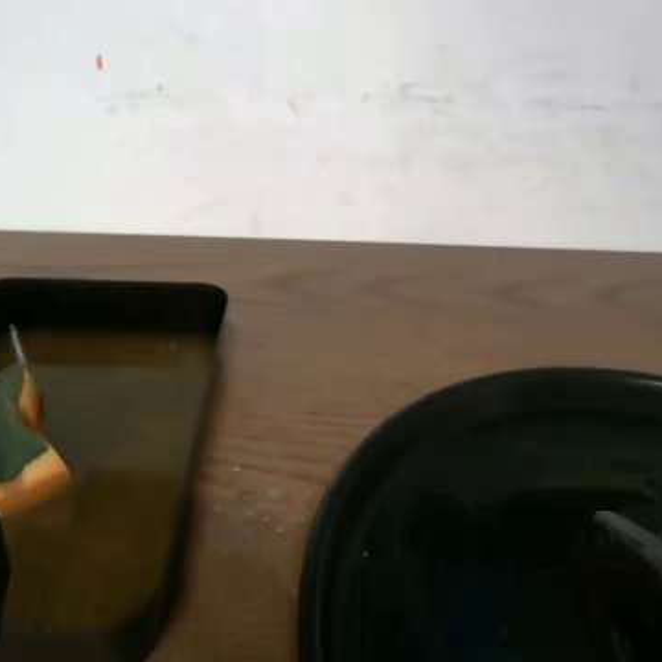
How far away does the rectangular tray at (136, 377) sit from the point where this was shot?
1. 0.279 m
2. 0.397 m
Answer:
2.
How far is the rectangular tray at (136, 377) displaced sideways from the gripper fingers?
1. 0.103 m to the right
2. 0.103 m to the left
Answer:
2.
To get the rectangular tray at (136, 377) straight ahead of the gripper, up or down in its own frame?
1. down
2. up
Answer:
1.
